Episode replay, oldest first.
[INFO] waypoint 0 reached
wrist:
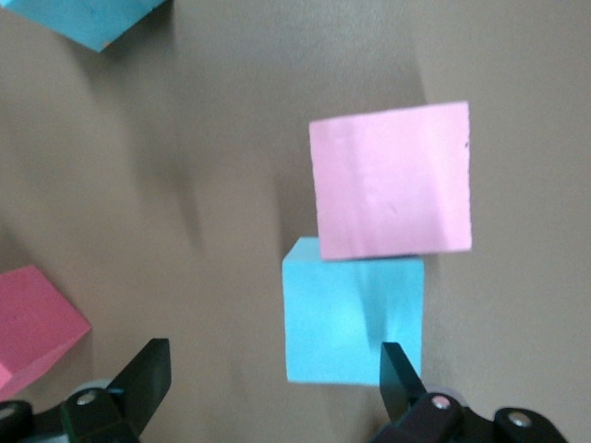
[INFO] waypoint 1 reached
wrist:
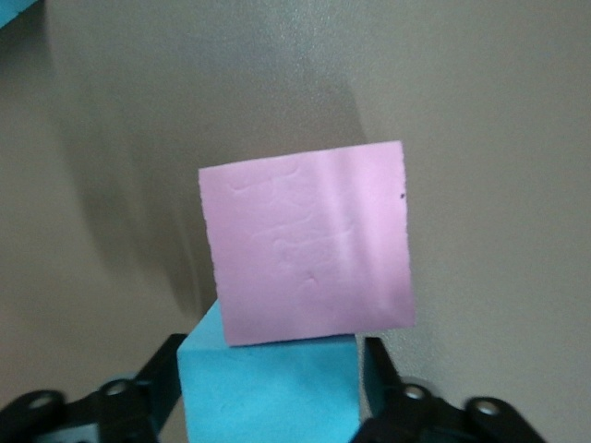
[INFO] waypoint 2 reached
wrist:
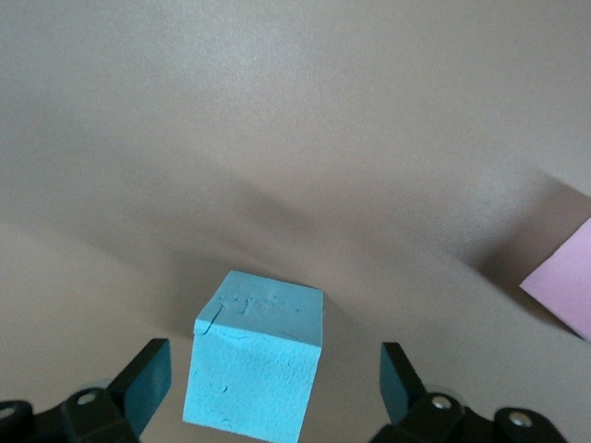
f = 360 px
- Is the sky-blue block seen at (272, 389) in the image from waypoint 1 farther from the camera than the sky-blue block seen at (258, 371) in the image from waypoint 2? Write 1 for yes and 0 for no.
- 0
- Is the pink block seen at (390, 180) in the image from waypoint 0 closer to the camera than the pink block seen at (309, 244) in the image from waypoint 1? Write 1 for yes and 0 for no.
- 0
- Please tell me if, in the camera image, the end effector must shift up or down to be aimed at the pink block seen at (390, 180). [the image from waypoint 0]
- up
